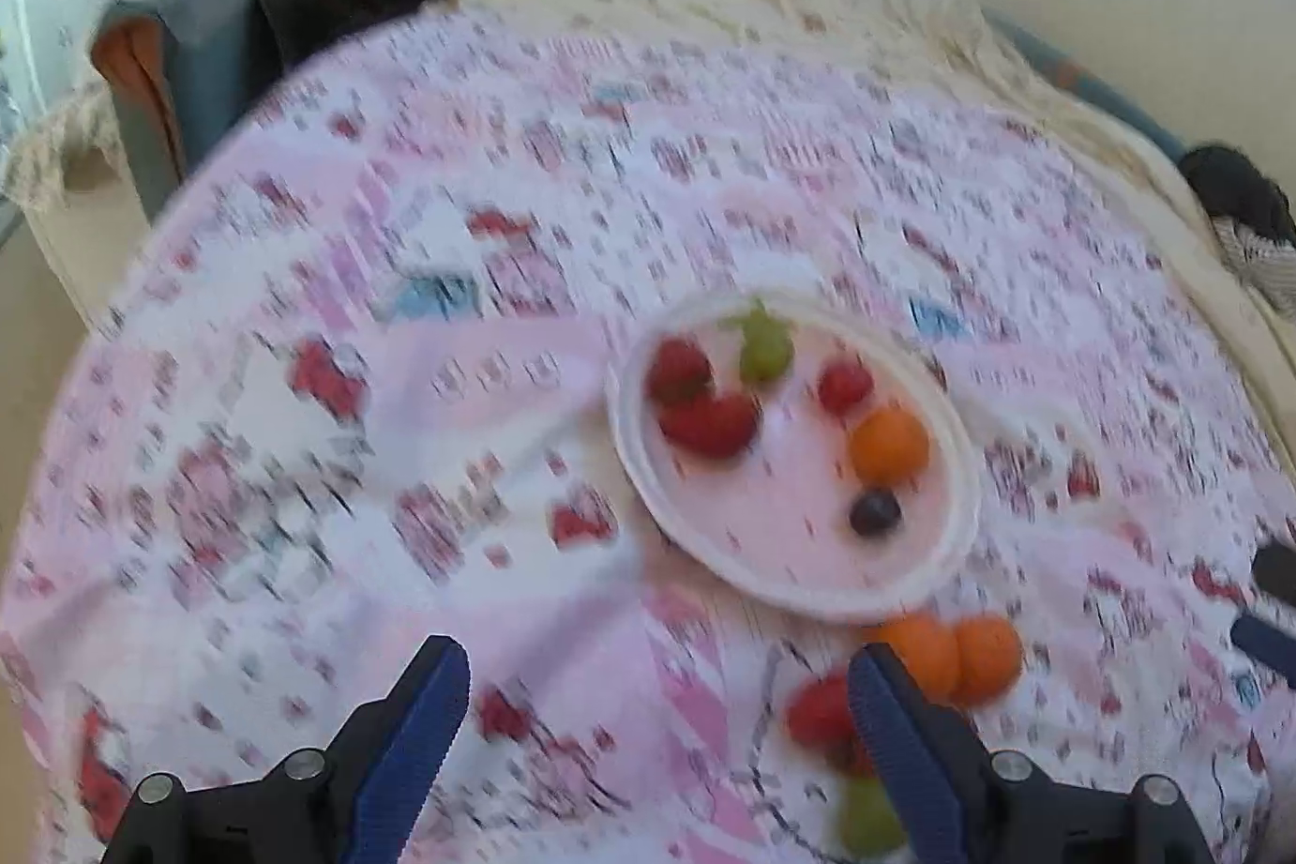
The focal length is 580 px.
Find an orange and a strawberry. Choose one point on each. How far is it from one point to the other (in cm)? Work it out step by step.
Orange: pixel (889, 445), depth ≈ 27.3 cm
Strawberry: pixel (717, 428), depth ≈ 26.3 cm
Gap in the image plane ≈ 8.9 cm
Depth gap = 27.3 - 26.3 = 1.0 cm
Total distance = √(gap in the image plane² + depth gap²) = √(8.9² + 1.0²) = 9.0 cm
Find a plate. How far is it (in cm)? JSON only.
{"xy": [764, 521], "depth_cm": 26.9}
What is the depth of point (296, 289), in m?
0.24
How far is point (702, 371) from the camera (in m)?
0.27
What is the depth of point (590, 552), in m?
0.23
